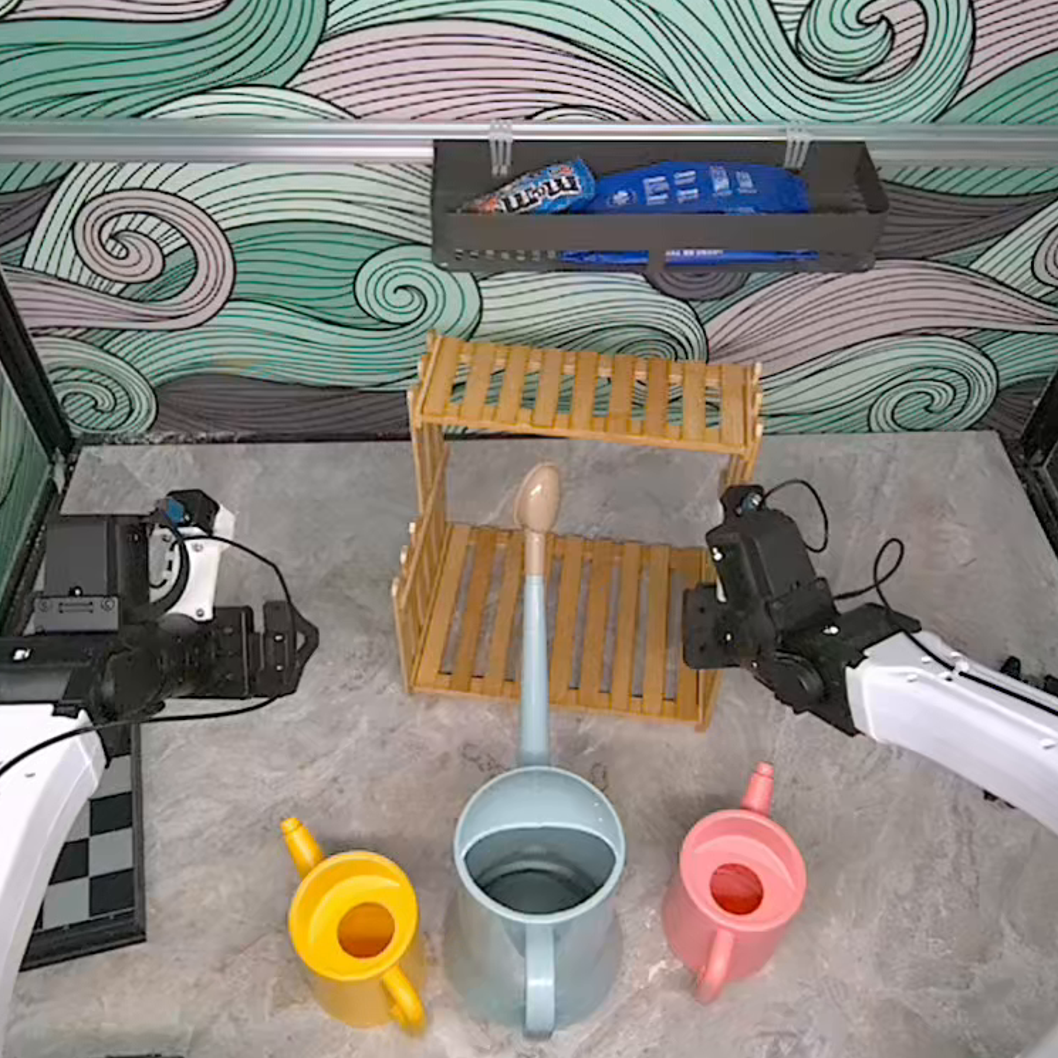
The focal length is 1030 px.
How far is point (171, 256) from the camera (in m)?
1.09
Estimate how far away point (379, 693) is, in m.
1.01
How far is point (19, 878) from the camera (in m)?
0.47
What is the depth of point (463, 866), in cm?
69.2
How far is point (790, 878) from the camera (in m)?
0.78
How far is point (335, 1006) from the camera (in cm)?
82.3
